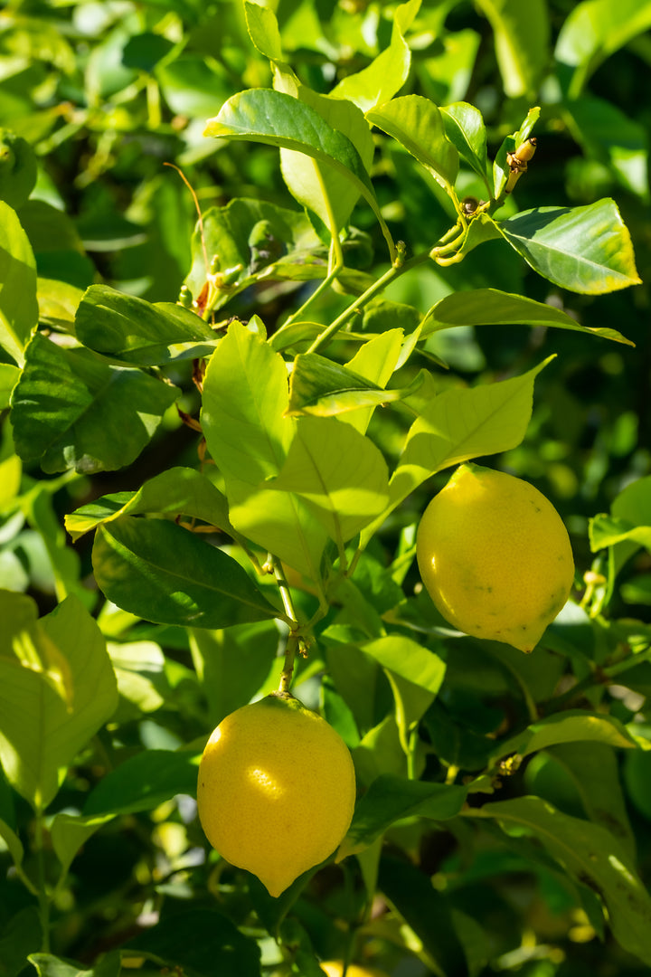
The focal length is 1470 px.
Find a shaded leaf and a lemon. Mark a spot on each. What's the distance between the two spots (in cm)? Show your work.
Shaded leaf: at (173, 576), depth ≈ 63.2 cm
Lemon: at (275, 791), depth ≈ 58.1 cm
Offset in the image plane ≈ 9.4 cm
Depth offset = 63.2 - 58.1 = 5.1 cm
Total distance = √(offset in the image plane² + depth offset²) = √(9.4² + 5.1²) = 10.7 cm
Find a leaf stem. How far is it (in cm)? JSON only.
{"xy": [42, 881], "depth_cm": 72.2}
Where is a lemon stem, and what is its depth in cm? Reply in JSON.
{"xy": [292, 625], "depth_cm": 62.7}
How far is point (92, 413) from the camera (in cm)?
63.6
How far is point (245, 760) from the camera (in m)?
0.588
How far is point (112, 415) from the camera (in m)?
0.638
